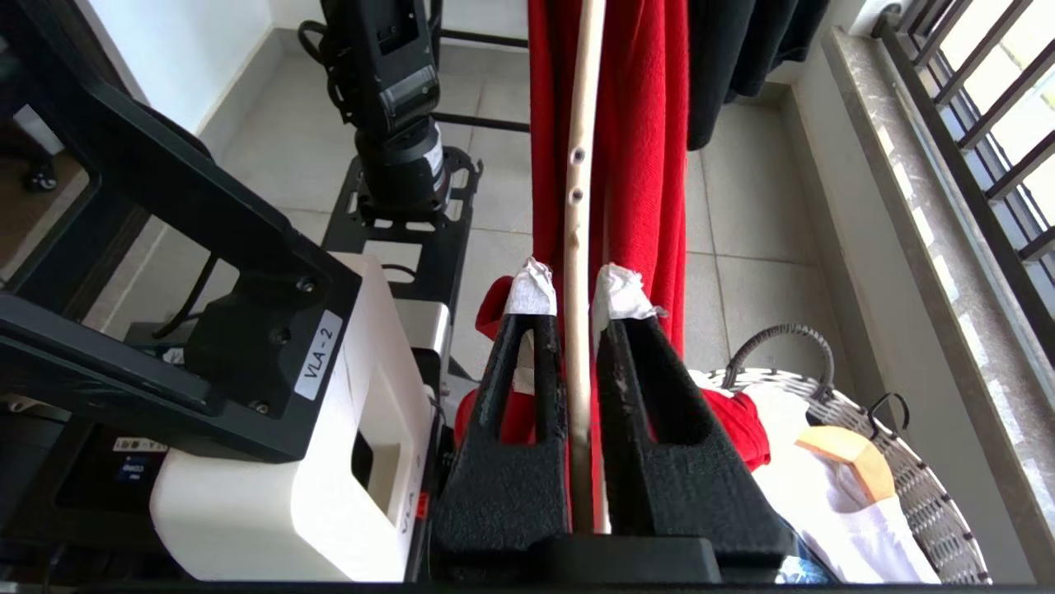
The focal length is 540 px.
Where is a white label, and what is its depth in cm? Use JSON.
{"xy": [313, 370], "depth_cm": 22.5}
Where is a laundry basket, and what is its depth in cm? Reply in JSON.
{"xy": [940, 526], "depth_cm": 59.3}
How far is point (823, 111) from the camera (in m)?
1.290
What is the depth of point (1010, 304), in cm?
81.8
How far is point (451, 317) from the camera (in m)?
0.531
